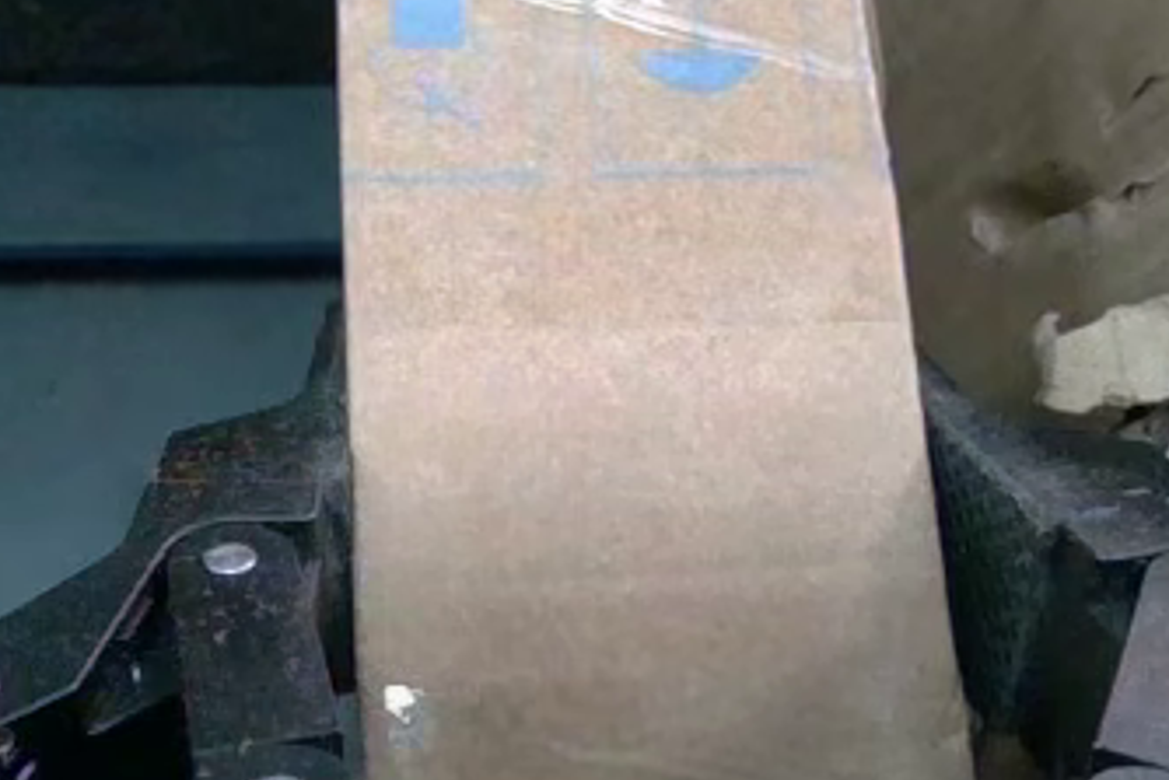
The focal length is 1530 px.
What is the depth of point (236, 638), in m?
0.104
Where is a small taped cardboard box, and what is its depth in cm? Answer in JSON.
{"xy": [666, 729], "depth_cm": 12.5}
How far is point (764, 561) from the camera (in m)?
0.129
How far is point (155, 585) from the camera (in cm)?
11.5
